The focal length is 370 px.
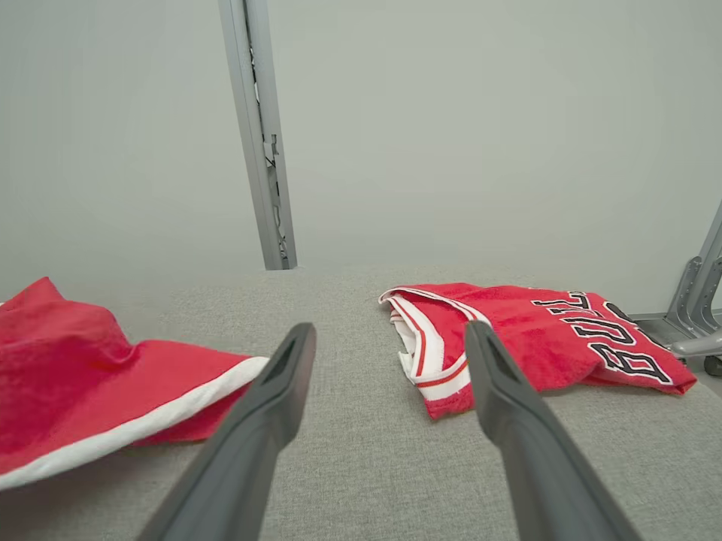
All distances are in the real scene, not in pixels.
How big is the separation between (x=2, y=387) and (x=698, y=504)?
41.8 centimetres

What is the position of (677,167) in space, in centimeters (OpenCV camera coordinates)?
(70.1, -23.2, 78.2)

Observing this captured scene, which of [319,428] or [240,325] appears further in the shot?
[240,325]

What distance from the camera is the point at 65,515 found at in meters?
0.192

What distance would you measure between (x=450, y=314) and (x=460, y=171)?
518 mm

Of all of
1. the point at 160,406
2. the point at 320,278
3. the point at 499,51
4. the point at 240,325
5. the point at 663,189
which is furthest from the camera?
the point at 663,189

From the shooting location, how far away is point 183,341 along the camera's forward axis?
1.086 ft

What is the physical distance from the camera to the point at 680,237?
2.795 ft

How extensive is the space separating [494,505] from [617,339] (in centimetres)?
18.7

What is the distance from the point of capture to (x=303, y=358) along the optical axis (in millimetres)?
93

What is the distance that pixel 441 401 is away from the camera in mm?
240

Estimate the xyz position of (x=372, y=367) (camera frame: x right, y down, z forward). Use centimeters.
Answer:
(0.9, 7.8, 29.4)

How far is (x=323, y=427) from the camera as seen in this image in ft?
0.787

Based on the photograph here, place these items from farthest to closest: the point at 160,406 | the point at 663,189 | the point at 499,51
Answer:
the point at 663,189 > the point at 499,51 > the point at 160,406

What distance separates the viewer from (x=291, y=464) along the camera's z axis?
21.6cm

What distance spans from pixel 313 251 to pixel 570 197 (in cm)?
57.5

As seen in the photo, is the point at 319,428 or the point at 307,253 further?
the point at 307,253

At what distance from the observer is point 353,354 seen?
1.014 ft

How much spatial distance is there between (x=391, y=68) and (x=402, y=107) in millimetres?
67

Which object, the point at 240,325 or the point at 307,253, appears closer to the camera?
the point at 240,325

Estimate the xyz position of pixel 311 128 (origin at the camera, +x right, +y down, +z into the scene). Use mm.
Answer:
(-92, -265, 724)

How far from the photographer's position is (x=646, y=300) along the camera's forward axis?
918mm

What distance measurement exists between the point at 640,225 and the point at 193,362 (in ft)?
3.197
